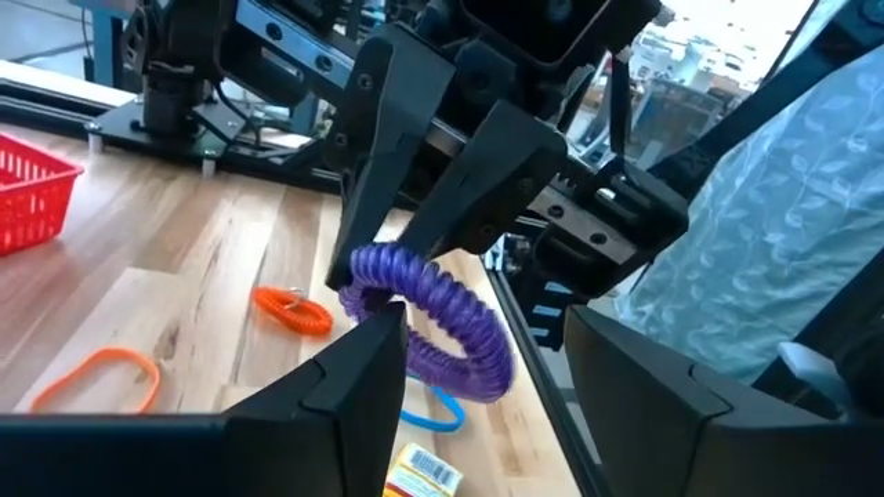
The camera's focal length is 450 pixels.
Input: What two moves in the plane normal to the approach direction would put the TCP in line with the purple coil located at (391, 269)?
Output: left 2.2 centimeters, up 1.8 centimeters
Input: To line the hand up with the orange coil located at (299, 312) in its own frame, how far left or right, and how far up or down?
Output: left 12.0 centimeters, down 10.1 centimeters
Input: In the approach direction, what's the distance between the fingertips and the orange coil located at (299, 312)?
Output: 20.1 centimeters
